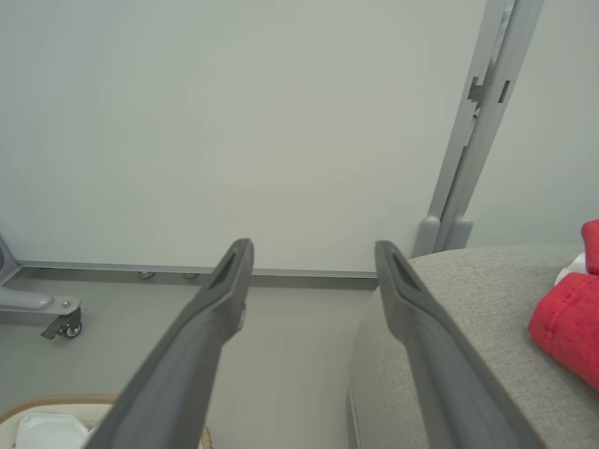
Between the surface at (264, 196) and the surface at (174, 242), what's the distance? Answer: 9.1in.
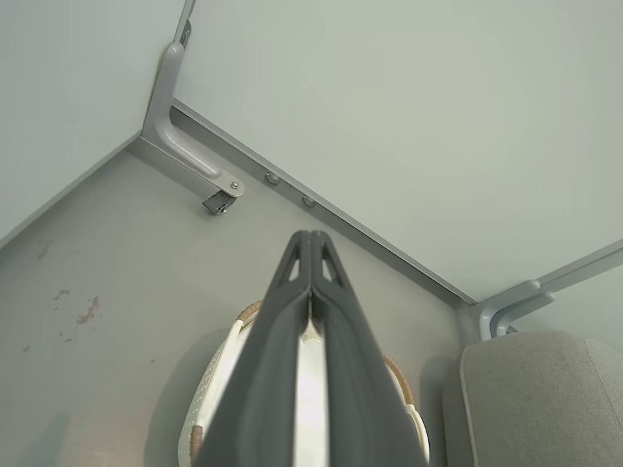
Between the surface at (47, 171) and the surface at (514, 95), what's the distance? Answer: 26.4in.
